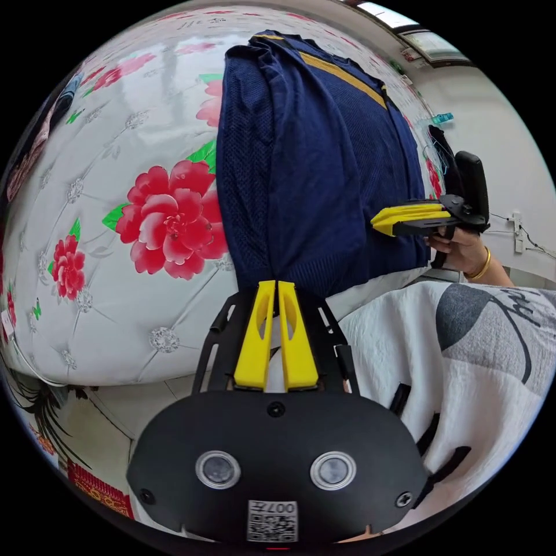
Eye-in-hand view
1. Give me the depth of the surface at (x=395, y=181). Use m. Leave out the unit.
0.276
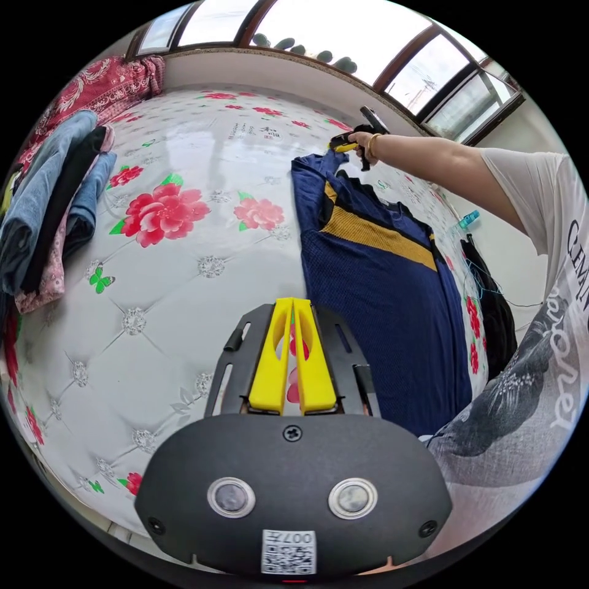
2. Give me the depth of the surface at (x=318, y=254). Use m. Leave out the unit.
0.272
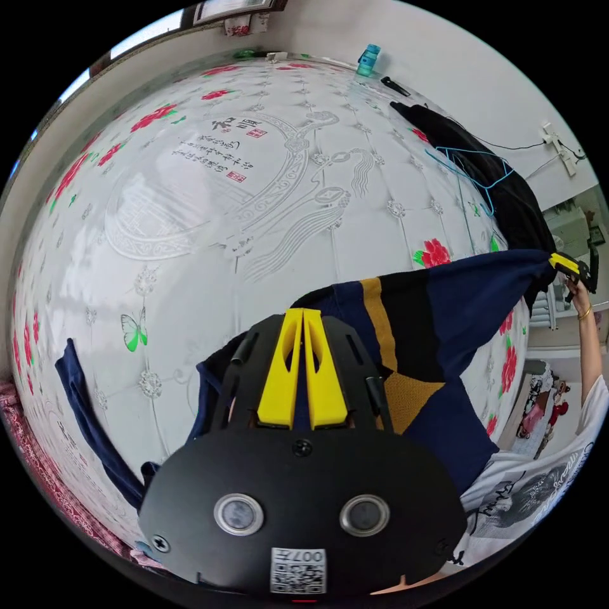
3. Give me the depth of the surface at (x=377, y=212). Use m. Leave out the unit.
0.227
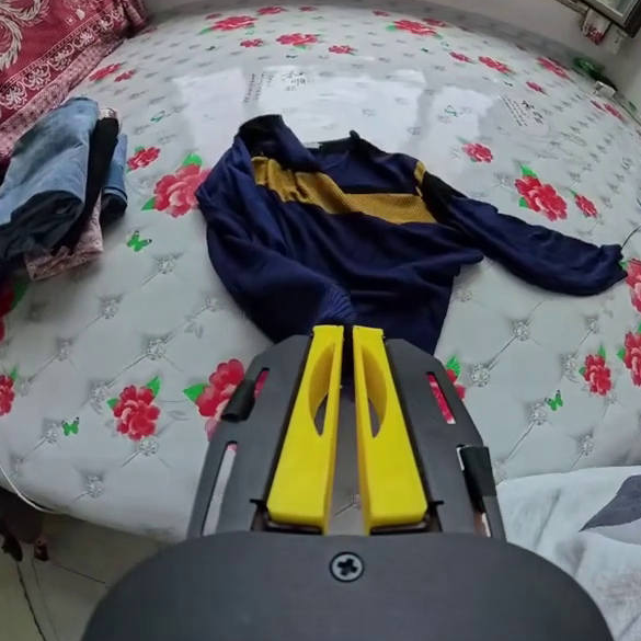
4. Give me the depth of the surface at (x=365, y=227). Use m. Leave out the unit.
0.499
